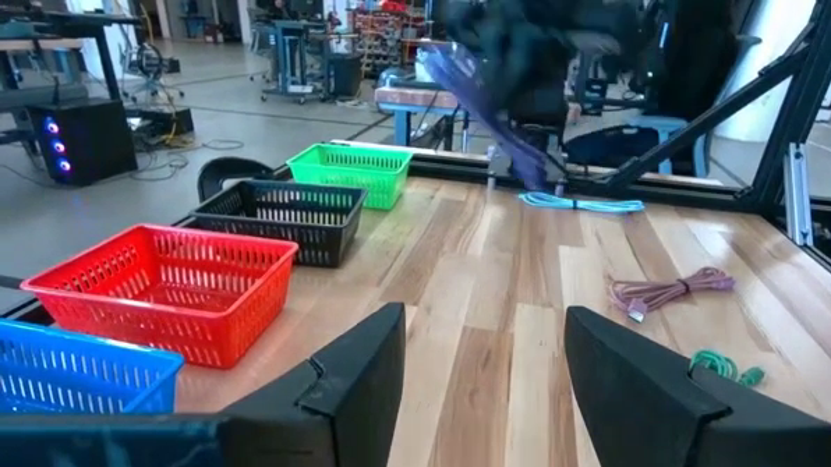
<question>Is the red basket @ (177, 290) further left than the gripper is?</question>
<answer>Yes</answer>
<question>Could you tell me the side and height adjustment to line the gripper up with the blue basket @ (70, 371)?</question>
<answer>235 millimetres to the left and 100 millimetres down</answer>
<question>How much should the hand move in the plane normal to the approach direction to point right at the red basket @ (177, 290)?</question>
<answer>254 millimetres to the left and 111 millimetres down</answer>
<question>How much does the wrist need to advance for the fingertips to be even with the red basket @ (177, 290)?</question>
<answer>Approximately 268 millimetres</answer>
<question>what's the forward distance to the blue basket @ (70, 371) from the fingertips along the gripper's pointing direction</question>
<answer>Approximately 128 millimetres</answer>
